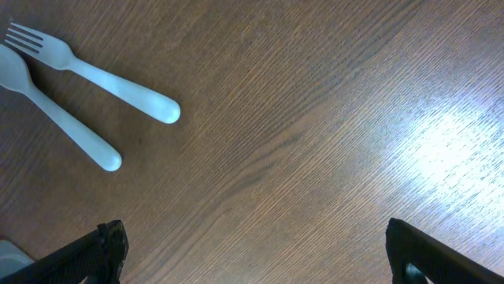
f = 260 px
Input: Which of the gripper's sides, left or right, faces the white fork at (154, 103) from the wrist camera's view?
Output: left
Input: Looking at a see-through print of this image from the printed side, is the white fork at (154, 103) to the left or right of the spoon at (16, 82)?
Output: right
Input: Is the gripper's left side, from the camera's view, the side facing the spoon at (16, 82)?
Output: yes
